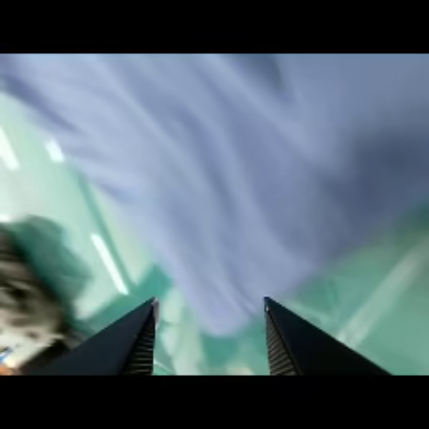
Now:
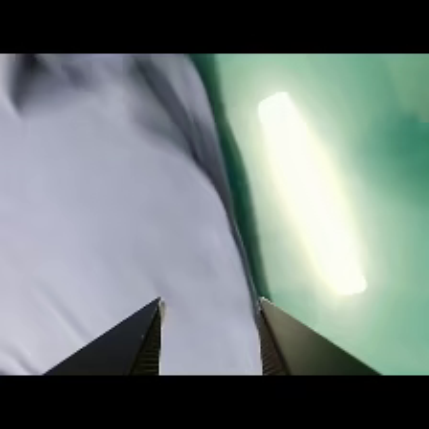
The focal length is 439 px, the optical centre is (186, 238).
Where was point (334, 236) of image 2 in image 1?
out of view
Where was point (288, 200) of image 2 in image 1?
out of view
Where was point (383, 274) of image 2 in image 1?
out of view
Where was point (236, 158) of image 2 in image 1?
out of view
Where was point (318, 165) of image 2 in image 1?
out of view
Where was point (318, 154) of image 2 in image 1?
out of view
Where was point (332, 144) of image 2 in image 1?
out of view
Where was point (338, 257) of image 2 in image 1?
out of view
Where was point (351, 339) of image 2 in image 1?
out of view
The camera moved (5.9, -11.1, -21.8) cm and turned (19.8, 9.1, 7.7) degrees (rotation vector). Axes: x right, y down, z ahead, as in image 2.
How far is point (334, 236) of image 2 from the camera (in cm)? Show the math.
Same point in image 1: out of view, so can't triangulate
Depth by eye ≈ 25.0 cm
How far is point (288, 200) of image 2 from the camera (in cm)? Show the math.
Same point in image 1: out of view, so can't triangulate
Depth by eye ≈ 25.5 cm
